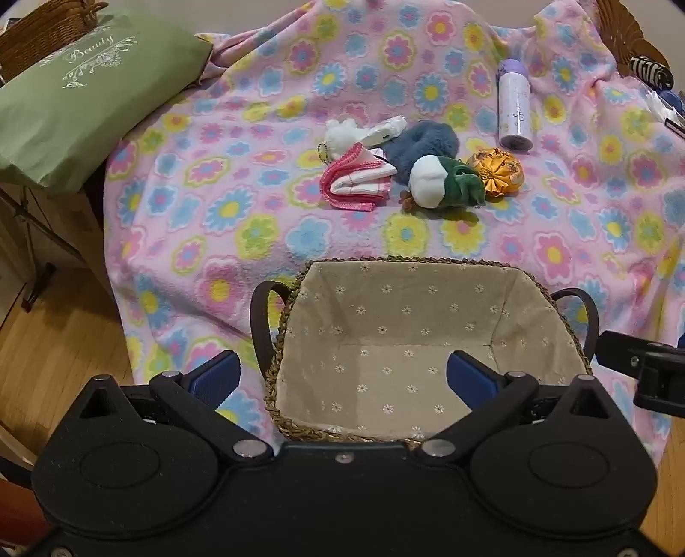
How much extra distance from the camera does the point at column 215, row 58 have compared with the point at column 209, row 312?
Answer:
20.3 cm
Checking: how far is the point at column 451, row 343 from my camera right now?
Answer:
32.7 cm
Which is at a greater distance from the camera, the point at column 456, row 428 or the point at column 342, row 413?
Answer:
The point at column 342, row 413
